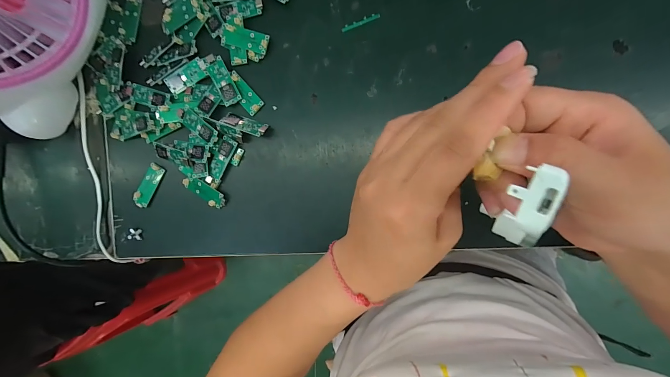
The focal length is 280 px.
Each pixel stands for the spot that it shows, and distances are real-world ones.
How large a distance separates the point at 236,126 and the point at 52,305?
0.579m

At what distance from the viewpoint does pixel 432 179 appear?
0.413ft

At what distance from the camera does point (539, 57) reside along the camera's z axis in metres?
0.244

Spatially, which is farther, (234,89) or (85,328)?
(85,328)

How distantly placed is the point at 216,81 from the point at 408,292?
301mm

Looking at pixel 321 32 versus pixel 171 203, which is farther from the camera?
pixel 171 203

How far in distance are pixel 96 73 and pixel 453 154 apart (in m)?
0.387

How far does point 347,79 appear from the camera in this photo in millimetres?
276

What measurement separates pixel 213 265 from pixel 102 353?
0.654 m

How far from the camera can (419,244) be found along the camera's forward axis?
0.457 feet

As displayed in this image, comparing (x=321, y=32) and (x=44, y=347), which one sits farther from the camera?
(x=44, y=347)

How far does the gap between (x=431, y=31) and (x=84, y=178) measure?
402 mm

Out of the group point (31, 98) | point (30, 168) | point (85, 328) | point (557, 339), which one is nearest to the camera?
point (557, 339)

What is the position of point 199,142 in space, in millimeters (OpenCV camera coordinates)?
(-141, -48, 296)

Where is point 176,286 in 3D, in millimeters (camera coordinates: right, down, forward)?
(-530, 329, 947)

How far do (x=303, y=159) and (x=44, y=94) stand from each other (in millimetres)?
266

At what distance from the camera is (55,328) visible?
1.892 ft

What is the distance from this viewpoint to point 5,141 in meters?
0.328

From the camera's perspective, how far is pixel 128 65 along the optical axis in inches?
11.98

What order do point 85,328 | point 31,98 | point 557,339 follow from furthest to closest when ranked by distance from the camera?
point 85,328 → point 31,98 → point 557,339

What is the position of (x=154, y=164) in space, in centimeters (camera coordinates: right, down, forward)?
(-19.9, -2.6, 31.2)

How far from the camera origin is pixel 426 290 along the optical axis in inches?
12.08

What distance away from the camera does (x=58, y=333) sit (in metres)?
0.595
